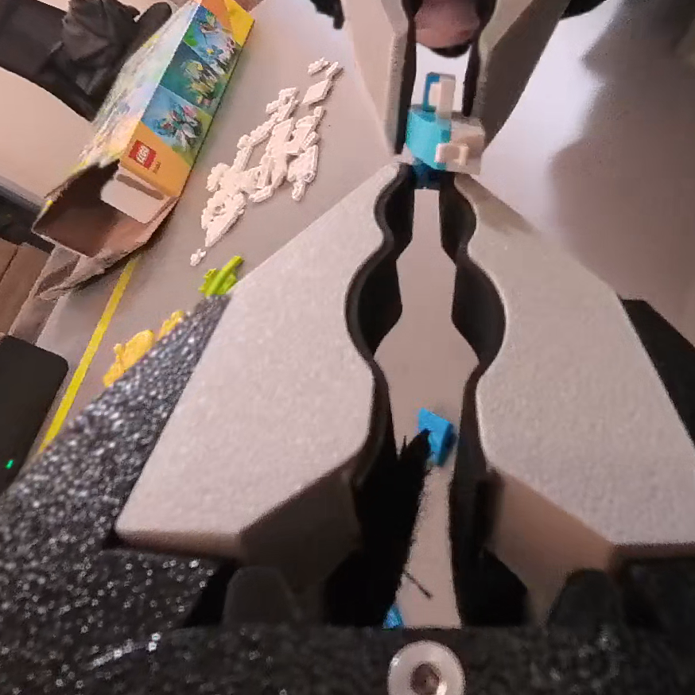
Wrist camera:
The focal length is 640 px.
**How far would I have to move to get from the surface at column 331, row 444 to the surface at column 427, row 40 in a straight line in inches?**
7.7 inches

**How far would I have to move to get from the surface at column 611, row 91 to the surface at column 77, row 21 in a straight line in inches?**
130.7 inches

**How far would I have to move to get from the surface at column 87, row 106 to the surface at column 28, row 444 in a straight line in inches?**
109.6 inches

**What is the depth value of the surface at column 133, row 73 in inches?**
27.1 inches

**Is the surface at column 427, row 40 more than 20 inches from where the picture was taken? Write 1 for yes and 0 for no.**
0

